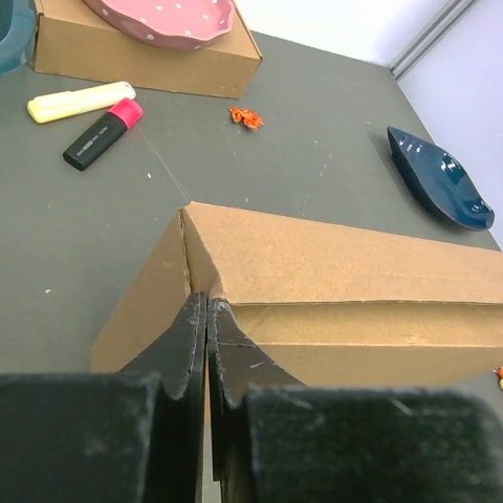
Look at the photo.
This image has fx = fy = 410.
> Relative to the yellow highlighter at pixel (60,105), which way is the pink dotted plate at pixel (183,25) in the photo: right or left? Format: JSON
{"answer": "right"}
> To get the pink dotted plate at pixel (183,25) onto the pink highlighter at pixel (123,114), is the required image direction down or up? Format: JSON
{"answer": "down"}
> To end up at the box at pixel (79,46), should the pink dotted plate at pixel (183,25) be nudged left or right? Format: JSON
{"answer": "left"}
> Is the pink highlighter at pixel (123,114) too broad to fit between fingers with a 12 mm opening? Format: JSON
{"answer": true}
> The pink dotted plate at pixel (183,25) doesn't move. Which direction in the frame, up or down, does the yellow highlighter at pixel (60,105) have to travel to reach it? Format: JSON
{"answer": "up"}
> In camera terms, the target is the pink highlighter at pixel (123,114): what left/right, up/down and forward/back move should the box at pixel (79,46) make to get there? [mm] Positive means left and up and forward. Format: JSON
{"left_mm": -42, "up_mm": -65, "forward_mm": 10}
